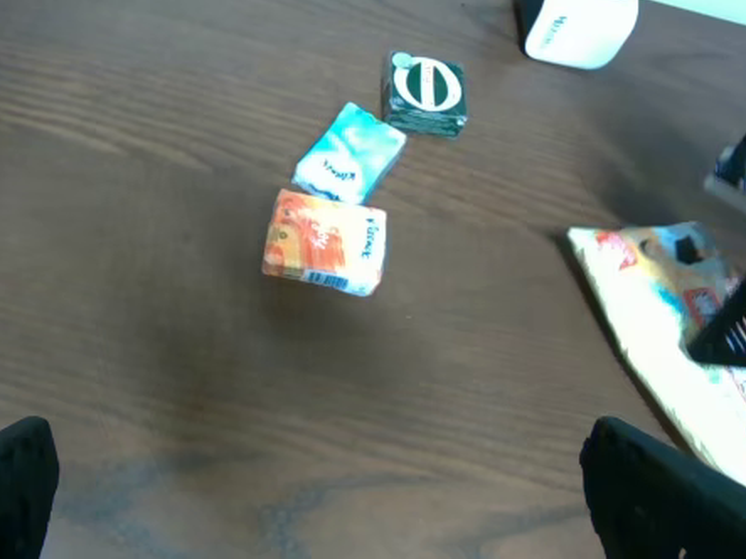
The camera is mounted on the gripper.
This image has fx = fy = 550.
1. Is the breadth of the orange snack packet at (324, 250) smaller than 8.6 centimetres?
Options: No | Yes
Yes
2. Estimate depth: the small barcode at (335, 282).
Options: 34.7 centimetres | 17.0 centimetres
34.7 centimetres
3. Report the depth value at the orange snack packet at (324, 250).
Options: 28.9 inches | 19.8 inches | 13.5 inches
13.5 inches
